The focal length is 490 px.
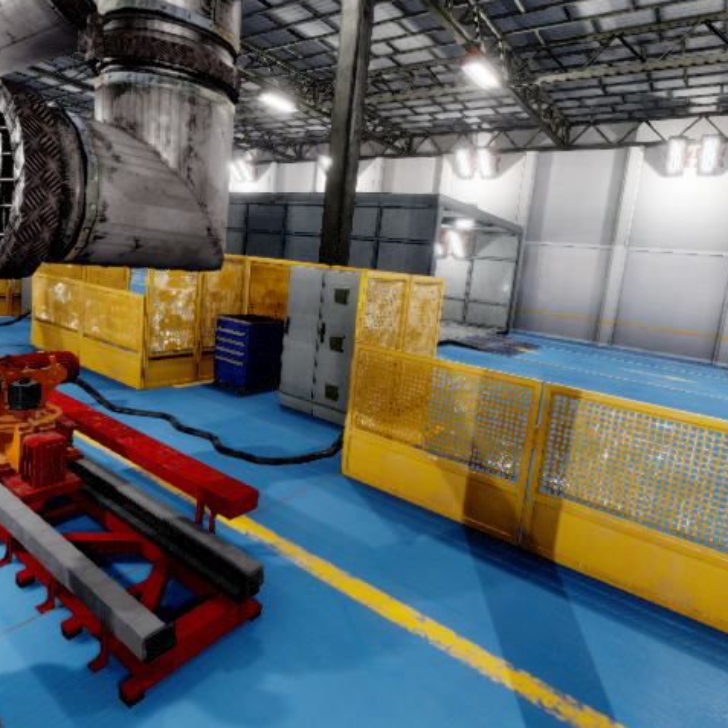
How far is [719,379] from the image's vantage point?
15116 mm

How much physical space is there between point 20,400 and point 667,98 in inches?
819

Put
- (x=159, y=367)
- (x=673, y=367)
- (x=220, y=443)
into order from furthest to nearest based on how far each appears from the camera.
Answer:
(x=673, y=367) > (x=159, y=367) > (x=220, y=443)

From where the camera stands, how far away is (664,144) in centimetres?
1838

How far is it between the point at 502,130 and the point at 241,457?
21329 millimetres

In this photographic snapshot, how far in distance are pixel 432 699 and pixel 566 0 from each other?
14377mm

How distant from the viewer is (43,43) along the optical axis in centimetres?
224

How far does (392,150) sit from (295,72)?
24.2 ft

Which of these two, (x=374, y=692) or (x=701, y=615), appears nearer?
(x=374, y=692)

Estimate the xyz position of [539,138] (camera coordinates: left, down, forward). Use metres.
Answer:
(-7.72, -10.00, 20.90)

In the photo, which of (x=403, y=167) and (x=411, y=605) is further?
(x=403, y=167)

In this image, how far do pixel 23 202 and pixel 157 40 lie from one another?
2.38 feet

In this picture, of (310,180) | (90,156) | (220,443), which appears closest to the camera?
(90,156)

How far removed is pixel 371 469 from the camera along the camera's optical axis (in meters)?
5.35

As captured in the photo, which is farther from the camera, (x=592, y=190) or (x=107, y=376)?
(x=592, y=190)

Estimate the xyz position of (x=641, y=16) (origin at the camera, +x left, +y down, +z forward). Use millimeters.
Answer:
(-6959, -8742, 11694)

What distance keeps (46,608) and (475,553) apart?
3.16 metres

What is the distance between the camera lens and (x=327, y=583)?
146 inches

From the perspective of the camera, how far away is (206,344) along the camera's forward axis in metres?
8.60

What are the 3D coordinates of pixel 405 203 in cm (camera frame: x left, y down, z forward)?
(-122, -481, 1421)

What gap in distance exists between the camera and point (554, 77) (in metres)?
13.4

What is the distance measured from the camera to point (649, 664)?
331 cm

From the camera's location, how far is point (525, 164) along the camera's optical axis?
21091 millimetres
